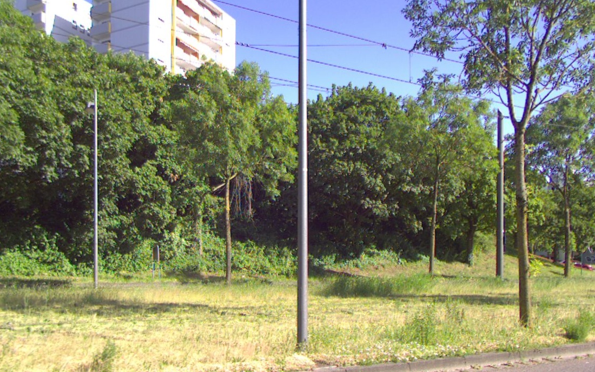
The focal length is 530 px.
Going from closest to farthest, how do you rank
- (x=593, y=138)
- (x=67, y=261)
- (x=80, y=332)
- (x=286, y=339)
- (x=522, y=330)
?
1. (x=80, y=332)
2. (x=286, y=339)
3. (x=522, y=330)
4. (x=67, y=261)
5. (x=593, y=138)

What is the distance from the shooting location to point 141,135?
27949 millimetres

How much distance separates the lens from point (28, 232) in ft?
85.0

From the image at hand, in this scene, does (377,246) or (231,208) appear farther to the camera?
(377,246)

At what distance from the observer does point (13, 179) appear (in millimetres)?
29473

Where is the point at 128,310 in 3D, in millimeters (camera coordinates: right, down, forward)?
(-3334, 2358, 10032)

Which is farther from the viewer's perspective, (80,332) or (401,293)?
(401,293)

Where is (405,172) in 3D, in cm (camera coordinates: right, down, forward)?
(666, -72, 3501)

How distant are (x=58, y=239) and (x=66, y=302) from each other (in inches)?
711

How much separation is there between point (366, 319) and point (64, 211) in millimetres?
25941

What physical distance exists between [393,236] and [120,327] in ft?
125

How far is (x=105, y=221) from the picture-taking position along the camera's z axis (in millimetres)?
31257

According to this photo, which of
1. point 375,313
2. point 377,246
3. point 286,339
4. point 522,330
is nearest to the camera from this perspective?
point 286,339

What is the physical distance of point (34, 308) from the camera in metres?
9.85

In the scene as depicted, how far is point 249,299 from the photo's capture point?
1272 cm

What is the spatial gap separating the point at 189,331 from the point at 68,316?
10.0ft

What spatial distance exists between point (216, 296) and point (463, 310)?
19.4ft

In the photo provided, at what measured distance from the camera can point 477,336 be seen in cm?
789

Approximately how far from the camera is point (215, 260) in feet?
100

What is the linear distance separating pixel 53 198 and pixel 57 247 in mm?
7294

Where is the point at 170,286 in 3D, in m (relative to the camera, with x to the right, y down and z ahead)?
(-3.54, 2.69, 14.38)

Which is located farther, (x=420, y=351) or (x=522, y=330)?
(x=522, y=330)

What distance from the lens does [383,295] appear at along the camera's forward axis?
49.7ft
